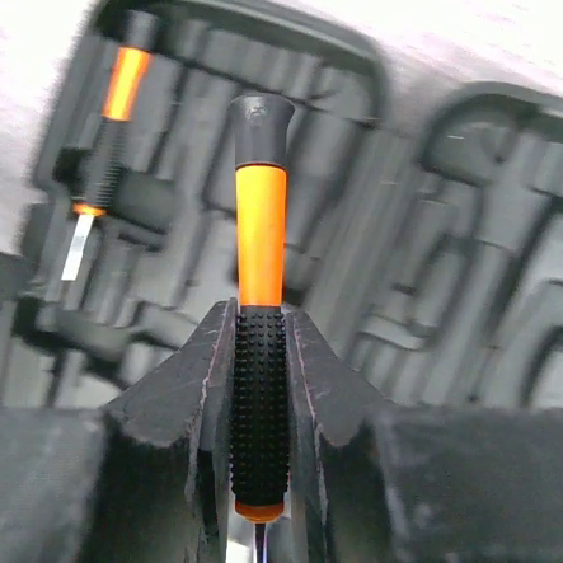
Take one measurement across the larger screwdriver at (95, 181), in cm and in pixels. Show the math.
True size ≈ 13.3 cm
Opposite edges: (65, 282), (148, 13)
Size in pixels = √((148 − 65)² + (282 − 13)²) = 282 px
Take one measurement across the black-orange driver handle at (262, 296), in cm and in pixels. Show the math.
True size ≈ 9.3 cm
Opposite edges: (262, 95), (262, 522)
Size in pixels = 522 − 95 = 427 px
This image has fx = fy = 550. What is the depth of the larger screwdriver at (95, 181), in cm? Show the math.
Distance = focal length × true size / size in pixels = 550 × 13.3 / 282 = 25.9 cm
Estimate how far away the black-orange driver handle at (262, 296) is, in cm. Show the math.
Distance = focal length × true size / size in pixels = 550 × 9.3 / 427 = 12.0 cm
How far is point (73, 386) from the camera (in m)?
0.275
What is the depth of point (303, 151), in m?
0.254
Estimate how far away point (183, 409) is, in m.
0.081
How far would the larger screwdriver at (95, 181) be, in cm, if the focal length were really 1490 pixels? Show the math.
Distance = focal length × true size / size in pixels = 1490 × 13.3 / 282 = 70.3 cm
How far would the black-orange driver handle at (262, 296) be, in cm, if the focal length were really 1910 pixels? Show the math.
Distance = focal length × true size / size in pixels = 1910 × 9.3 / 427 = 41.6 cm
